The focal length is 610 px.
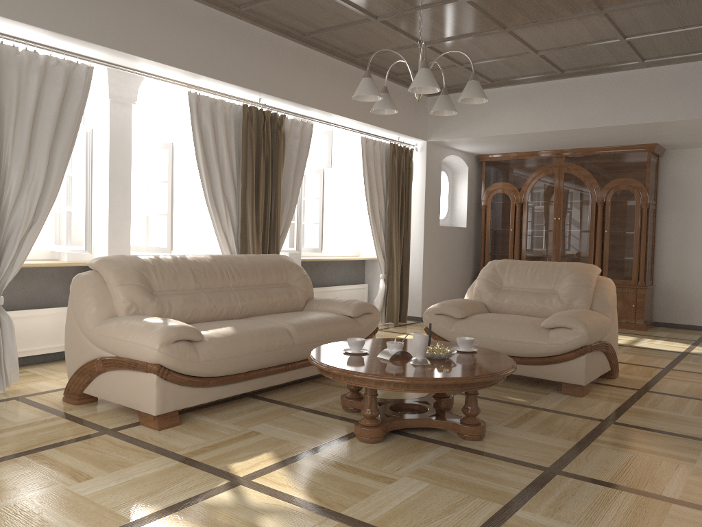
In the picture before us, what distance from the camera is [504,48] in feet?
19.1

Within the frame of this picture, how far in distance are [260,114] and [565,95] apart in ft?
11.2

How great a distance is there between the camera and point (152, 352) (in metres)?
3.18

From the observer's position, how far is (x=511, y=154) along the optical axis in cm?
849

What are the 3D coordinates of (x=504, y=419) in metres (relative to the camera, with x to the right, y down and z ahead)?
(0.91, 0.92, 3.59)

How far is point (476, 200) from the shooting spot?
8.96 m

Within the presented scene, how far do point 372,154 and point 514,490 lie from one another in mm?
5004

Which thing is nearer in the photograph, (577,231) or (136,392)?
(136,392)

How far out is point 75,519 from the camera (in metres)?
2.21

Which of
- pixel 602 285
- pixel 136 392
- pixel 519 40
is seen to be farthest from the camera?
pixel 519 40

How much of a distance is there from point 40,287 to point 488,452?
365 centimetres

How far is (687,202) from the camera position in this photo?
25.4 ft

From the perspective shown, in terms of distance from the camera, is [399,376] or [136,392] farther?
[136,392]

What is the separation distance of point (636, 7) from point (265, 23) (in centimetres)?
301

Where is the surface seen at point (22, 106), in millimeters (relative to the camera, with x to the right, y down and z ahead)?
(-2103, -1009, 3898)

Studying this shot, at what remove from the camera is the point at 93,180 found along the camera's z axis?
508 centimetres

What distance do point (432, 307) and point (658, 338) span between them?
3.57m

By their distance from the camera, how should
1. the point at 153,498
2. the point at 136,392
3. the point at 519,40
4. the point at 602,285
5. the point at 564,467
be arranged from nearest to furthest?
the point at 153,498 < the point at 564,467 < the point at 136,392 < the point at 602,285 < the point at 519,40

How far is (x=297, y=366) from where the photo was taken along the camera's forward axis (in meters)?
4.07

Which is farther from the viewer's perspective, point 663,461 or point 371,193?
point 371,193

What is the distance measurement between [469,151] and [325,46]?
129 inches

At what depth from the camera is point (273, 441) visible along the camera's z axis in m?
3.10

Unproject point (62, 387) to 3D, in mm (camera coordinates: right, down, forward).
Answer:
(-1929, 826, 4059)
